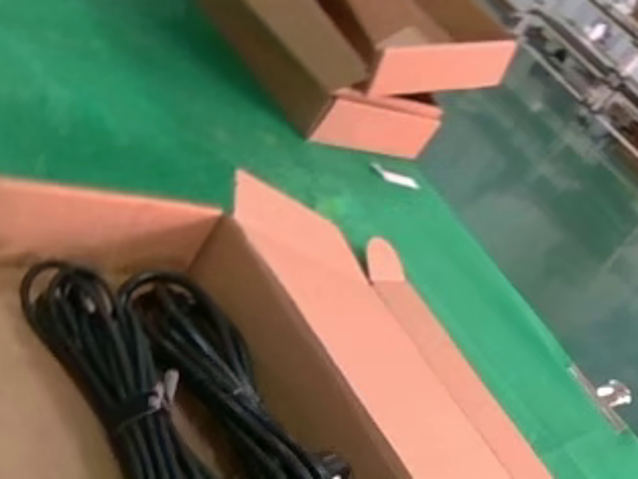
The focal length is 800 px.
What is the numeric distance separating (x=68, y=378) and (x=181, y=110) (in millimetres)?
313

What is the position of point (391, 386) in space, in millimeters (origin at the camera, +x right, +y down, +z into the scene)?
(42, 85, 456)

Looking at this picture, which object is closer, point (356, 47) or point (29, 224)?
point (29, 224)

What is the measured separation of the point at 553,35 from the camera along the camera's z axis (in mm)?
5447

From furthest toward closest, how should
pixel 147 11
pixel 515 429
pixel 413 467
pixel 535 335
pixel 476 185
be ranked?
1. pixel 476 185
2. pixel 147 11
3. pixel 535 335
4. pixel 515 429
5. pixel 413 467

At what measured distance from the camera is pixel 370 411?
15.62 inches

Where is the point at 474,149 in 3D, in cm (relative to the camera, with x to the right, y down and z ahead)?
(69.7, -40.3, 355.2)

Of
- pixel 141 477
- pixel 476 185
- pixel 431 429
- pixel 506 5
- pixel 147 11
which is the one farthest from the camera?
pixel 506 5

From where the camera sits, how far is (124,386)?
36.4 cm

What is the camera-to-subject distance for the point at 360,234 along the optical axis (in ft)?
2.182

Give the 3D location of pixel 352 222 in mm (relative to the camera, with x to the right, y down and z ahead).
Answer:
(29, -14, 671)

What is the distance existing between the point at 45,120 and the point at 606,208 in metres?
3.820

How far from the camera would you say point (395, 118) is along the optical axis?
0.779m

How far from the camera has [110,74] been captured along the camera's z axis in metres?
0.633

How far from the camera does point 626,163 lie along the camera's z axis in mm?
4850

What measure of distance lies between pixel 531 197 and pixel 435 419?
10.231ft

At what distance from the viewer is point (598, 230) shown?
360.9 centimetres

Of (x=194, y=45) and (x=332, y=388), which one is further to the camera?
(x=194, y=45)

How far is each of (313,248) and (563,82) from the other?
5129 mm

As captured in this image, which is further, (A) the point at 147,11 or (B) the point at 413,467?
(A) the point at 147,11

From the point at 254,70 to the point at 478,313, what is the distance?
314mm

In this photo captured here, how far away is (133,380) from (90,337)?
33mm

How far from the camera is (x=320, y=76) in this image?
69.6 centimetres
